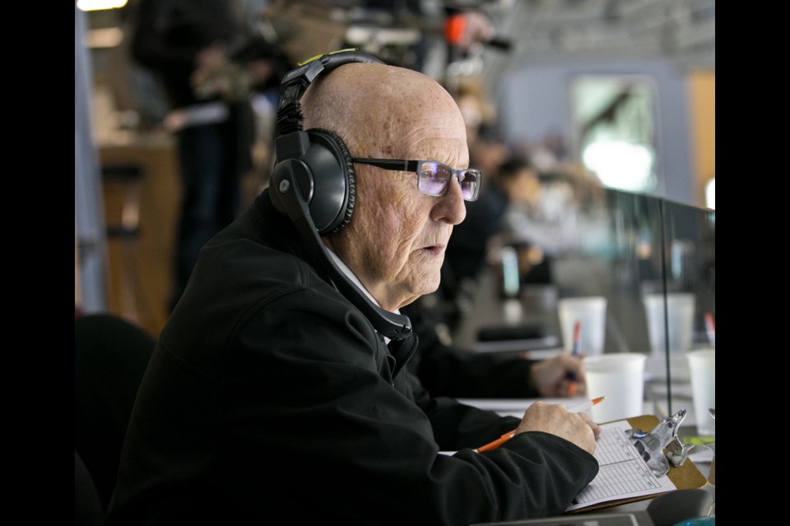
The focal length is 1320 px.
Between the black headphones at pixel column 321, row 182 and the orange pen at pixel column 513, row 432, who has larger size in reality? The black headphones
How far apart, point to point, are the clipboard at pixel column 675, row 472 and the headphone ear cup at pixel column 330, row 181? Approximately 0.44 m
What distance separates the eyeglasses at pixel column 432, row 176 from the scoresheet paper at pixel column 619, row 471? Approximately 0.35 m
What's your best estimate of how long the headphone ear cup at pixel column 330, row 181 is? Approximately 0.10 m
Estimate the camera's range to the orange pen at pixel column 513, row 432. Approximately 1.30 m
